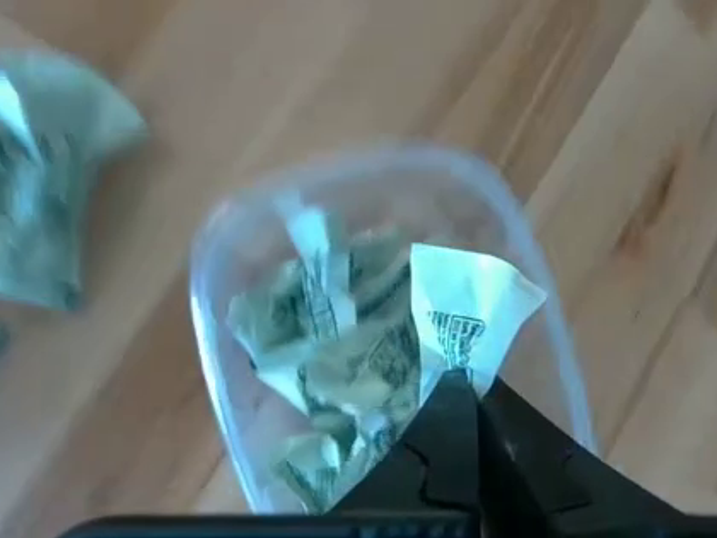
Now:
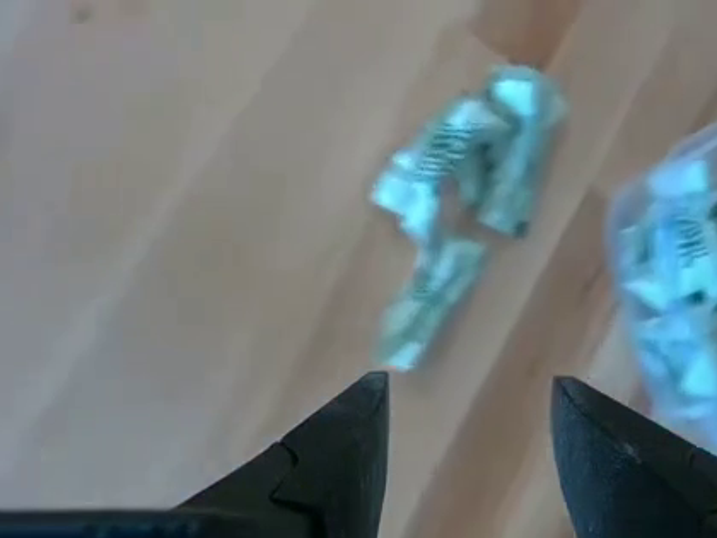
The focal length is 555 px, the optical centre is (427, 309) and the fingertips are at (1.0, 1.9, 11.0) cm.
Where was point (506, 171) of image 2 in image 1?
[5, 215]
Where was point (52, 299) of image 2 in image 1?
out of view
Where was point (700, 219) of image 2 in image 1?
[332, 292]
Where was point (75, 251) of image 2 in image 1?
out of view
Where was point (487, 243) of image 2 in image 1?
[5, 319]
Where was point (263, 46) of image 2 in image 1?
out of view
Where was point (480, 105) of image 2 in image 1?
out of view
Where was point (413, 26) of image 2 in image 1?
out of view
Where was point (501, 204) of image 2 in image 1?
[0, 262]
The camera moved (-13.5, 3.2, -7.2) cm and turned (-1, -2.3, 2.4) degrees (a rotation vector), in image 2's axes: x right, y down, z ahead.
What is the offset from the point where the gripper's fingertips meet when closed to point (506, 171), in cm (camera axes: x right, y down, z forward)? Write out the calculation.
Match in image 1: (5, 215)
Lens distortion: small
Without the rotation = (5, 215) rotated by (1, 2.3, -2.4) degrees = (34, 225)
Parallax in x = 34 - 506 = -472 px
Pixels from centre = 34 - 427 = -393 px
Depth = (focal length · move right - pixels from centre · move ahead) / parallax = (555 · (-13.5) - (-393) · (-7.2)) / (-472) = (-7492.5 - 2829.6) / (-472) = -10322.1 / (-472) = 21.9 cm
Right of the camera = (x - centre x) · depth / focal length = (506 - 427) · 21.9 / 555 = 3.1 cm
Down from the camera = (y - centre y) · depth / focal length = (171 - 309) · 21.9 / 555 = -5.4 cm
From the fingertips = (right, down, depth) - fingertips = (3.1, -5.4, 21.9) - (1.0, 1.9, 11.0) = (2.1, -7.3, 10.9) cm
Would closing now pinch that exact spot? no
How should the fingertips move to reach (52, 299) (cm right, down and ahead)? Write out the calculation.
Match in image 1: out of view, so can't triangulate
Depth ≈ 17.4 cm
Right of the camera = (x - centre x) · depth / focal length = (52 - 427) · 17.4 / 555 = -11.8 cm
Down from the camera = (y - centre y) · depth / focal length = (299 - 309) · 17.4 / 555 = -0.3 cm
From the fingertips = (right, down, depth) - fingertips = (-11.8, -0.3, 17.4) - (1.0, 1.9, 11.0) = (-12.8, -2.2, 6.4) cm
Would closing now pinch that exact spot? no
